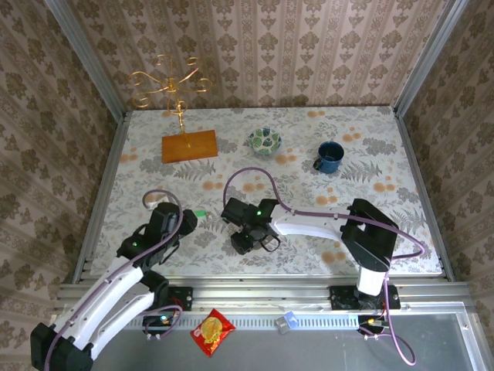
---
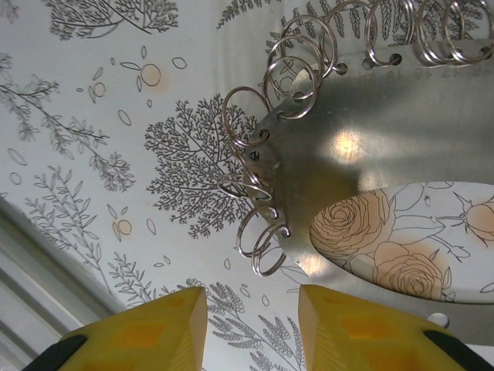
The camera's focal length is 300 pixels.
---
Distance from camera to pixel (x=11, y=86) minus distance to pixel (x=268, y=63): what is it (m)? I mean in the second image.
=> 0.022 meters
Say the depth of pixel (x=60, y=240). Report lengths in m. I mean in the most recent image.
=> 0.154 meters
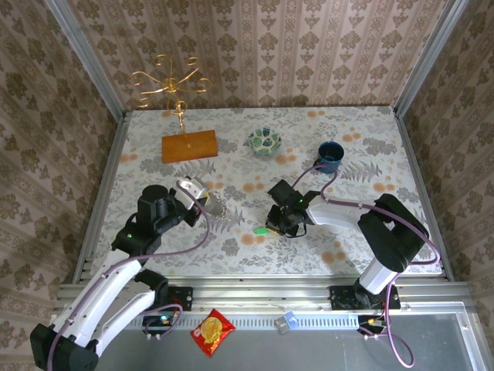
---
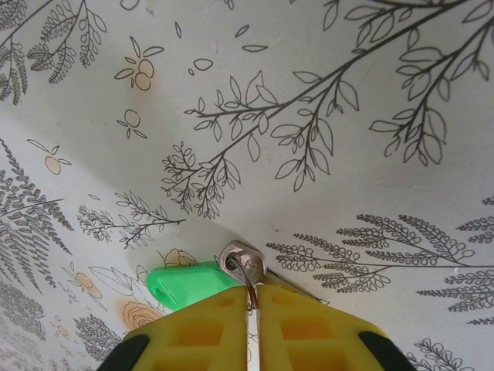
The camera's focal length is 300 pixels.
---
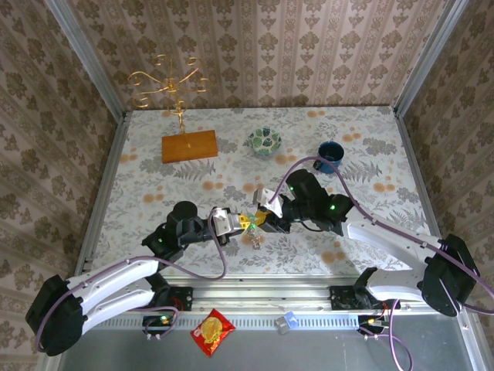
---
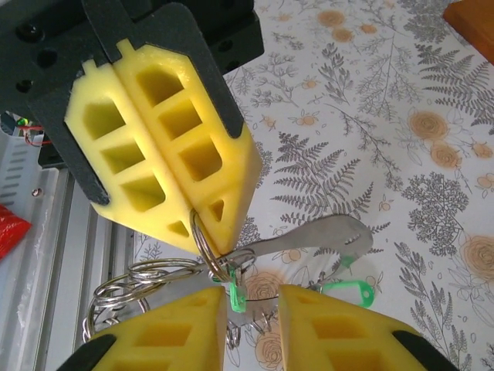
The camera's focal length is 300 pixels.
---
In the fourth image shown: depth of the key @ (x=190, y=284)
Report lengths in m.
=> 0.111 meters
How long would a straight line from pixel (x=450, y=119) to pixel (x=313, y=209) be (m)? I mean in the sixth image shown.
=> 0.192 meters
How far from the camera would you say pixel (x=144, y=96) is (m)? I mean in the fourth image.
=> 0.084 meters
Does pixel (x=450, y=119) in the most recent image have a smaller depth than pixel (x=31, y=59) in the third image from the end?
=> no
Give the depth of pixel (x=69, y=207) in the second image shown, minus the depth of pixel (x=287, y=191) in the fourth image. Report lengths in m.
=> 0.069 meters
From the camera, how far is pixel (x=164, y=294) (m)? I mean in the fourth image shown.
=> 0.122 meters
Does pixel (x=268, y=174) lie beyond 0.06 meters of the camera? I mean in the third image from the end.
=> yes
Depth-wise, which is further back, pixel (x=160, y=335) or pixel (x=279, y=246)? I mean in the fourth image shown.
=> pixel (x=279, y=246)
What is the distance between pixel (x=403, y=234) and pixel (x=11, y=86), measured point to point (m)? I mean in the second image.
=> 0.188 meters
